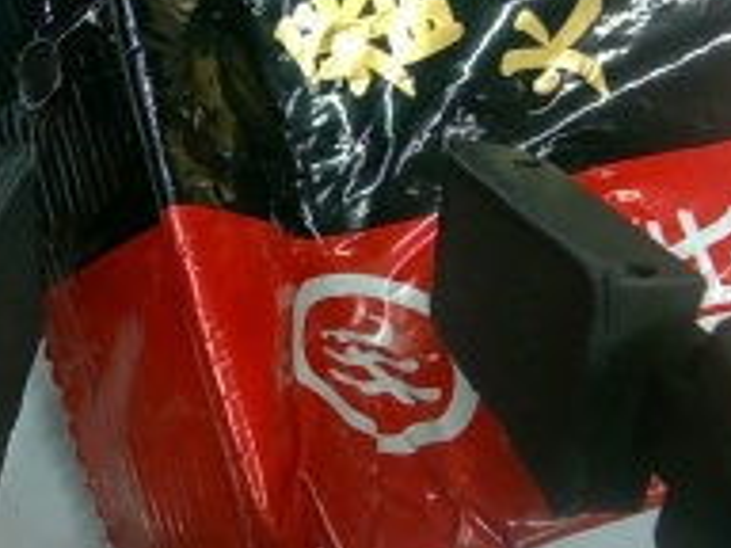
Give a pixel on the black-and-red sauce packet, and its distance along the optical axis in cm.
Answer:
(375, 169), 11.7 cm

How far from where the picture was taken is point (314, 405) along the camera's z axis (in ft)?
0.329

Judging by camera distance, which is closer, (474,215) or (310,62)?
(474,215)

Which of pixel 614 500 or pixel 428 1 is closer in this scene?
pixel 614 500

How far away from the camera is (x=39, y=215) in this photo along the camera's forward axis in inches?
3.67

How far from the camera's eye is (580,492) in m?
0.085

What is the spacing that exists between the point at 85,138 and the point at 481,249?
1.86 inches

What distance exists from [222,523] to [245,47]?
2.46 inches

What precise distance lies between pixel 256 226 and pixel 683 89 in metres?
0.066

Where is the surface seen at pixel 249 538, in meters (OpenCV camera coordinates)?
(-0.012, 0.028, 0.087)

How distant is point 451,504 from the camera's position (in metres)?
0.099

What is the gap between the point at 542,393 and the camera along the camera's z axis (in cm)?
8.6

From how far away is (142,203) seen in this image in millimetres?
93

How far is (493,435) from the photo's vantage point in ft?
0.330

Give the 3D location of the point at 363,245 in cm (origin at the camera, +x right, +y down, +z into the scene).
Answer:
(-0.1, -0.4, 11.4)

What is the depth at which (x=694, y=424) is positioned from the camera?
7.8 cm

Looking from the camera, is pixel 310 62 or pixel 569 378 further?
pixel 310 62
